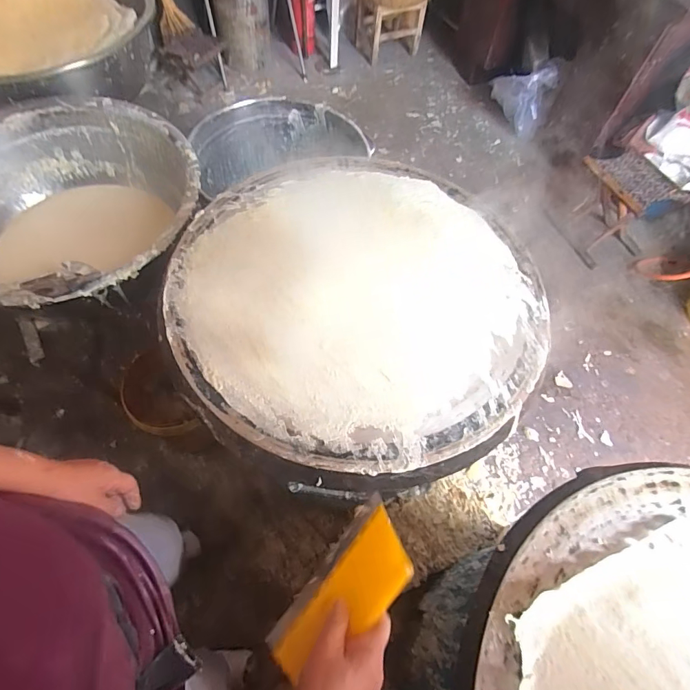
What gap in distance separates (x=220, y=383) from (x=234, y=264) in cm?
22.0

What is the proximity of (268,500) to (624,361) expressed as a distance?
4.402 feet

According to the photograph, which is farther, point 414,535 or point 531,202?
point 531,202

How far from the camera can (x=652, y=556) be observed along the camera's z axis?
0.50 m

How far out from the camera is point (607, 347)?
60.81 inches

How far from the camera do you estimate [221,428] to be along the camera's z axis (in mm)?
586

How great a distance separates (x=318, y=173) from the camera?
2.679ft

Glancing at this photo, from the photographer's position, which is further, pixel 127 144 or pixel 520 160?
pixel 520 160

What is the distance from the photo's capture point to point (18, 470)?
40.7 centimetres

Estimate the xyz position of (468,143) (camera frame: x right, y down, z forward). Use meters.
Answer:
(0.624, -1.017, 2.114)

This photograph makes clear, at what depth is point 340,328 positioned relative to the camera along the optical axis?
2.124 feet

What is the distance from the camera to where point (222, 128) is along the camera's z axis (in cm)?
130.7

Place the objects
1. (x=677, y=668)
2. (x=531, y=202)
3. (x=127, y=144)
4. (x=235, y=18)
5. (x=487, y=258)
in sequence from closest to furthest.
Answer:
(x=677, y=668)
(x=487, y=258)
(x=127, y=144)
(x=531, y=202)
(x=235, y=18)

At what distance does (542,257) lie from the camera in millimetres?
1635

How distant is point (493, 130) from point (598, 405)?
1.42 meters

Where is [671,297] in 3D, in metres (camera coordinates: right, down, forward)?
(1.301, -0.188, 1.670)

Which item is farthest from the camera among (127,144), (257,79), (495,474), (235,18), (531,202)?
(257,79)

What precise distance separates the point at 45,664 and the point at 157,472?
42.37 inches

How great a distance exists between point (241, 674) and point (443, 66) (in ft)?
9.43

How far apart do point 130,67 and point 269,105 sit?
38.9cm

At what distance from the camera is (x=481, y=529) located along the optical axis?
40.83 inches

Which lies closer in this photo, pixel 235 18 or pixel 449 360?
pixel 449 360

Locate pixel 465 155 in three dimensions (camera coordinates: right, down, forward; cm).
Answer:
(60.3, -94.8, 209.9)
